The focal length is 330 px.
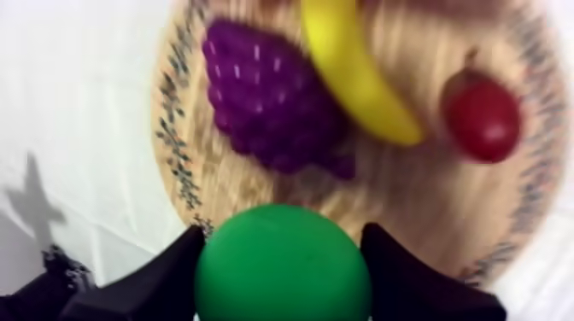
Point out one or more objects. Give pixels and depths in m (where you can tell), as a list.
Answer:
- banana (354,67): 0.171 m
- pear (282,267)
- purple grapes (269,102): 0.180 m
- small red fruit (483,115): 0.153 m

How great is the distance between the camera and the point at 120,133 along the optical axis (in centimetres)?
28.4

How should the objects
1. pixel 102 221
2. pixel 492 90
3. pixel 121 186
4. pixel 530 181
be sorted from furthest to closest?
1. pixel 102 221
2. pixel 121 186
3. pixel 530 181
4. pixel 492 90

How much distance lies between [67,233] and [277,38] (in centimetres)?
40.0

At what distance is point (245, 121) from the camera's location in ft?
0.610

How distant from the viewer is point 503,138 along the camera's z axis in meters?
0.152

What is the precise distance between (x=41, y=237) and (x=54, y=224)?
0.080 meters

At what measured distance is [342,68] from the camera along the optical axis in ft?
0.561

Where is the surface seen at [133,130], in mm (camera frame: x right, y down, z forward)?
(-150, -29, 278)

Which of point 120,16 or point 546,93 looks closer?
point 546,93

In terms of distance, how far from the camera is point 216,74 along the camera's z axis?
0.610ft

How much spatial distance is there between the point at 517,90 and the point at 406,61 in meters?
0.075

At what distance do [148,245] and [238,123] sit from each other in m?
0.214

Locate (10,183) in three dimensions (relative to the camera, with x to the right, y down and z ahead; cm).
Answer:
(-48.1, 3.6, 40.4)

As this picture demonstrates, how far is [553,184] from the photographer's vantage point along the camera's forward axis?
6.94 inches

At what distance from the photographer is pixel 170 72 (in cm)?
23.9

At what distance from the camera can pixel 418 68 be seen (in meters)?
0.192

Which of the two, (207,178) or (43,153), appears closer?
(207,178)
